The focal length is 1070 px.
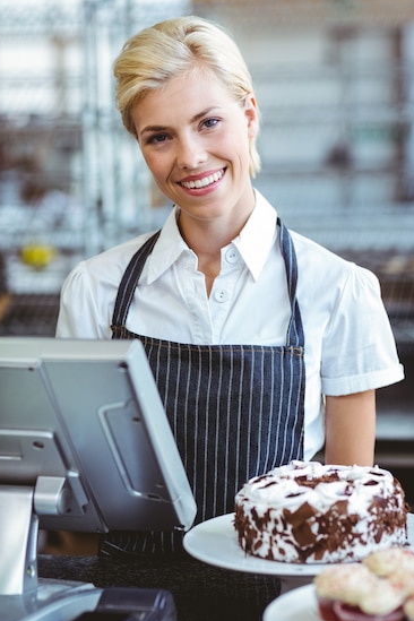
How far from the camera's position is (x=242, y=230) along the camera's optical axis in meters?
1.78

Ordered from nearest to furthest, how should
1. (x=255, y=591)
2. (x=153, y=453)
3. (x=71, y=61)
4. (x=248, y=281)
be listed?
(x=153, y=453)
(x=255, y=591)
(x=248, y=281)
(x=71, y=61)

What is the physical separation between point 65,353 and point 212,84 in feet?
2.17

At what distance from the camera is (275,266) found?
5.90ft

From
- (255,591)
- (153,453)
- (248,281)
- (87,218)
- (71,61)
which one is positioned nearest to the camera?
(153,453)

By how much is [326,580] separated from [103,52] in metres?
2.42

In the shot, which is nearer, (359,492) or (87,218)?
(359,492)

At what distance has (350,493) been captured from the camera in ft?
4.46

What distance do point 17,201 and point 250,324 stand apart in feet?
9.33

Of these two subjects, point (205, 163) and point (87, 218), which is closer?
point (205, 163)

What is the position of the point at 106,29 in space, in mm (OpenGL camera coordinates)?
(-299, 839, -3230)

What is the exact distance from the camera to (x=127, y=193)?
3.33 m

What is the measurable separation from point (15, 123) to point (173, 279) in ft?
5.66

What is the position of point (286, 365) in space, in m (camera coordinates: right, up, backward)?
(0.13, -0.09, -1.72)

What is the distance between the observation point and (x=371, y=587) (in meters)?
1.08

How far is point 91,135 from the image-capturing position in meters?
3.15

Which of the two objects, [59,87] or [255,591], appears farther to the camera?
[59,87]

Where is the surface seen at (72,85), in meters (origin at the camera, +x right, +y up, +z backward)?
(-0.41, 0.69, -3.31)

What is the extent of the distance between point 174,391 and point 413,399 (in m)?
1.28

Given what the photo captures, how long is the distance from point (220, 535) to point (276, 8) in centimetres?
238

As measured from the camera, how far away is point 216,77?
66.4 inches

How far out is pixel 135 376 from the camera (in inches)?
45.8

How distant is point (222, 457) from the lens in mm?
1712
